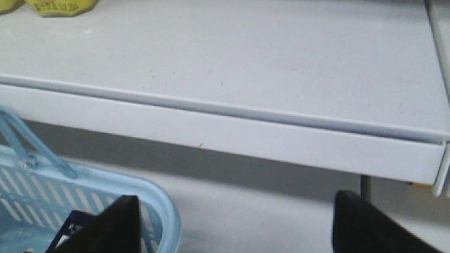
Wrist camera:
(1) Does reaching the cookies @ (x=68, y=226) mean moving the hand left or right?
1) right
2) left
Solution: 2
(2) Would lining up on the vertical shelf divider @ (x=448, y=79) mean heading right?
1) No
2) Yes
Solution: 2
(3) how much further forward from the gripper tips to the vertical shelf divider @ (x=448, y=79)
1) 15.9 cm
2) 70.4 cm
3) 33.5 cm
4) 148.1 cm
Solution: 1
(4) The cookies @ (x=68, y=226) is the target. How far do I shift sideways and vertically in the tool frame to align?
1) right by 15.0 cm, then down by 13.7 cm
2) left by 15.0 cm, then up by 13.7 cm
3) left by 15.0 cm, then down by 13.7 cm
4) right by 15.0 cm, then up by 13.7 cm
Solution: 3
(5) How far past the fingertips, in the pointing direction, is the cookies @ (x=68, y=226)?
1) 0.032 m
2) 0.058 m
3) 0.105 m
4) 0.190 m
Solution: 4
